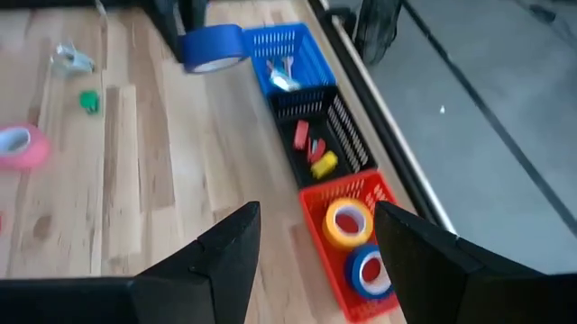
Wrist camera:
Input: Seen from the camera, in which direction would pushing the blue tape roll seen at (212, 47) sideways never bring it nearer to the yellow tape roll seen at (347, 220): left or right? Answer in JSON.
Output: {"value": "left"}
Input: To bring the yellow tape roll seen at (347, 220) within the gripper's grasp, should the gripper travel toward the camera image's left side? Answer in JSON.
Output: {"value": "no"}
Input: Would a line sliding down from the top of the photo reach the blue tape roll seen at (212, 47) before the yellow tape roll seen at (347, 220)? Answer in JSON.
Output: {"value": "yes"}
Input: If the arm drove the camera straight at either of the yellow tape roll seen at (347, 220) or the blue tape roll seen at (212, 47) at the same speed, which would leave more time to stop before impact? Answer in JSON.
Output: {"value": "the yellow tape roll"}
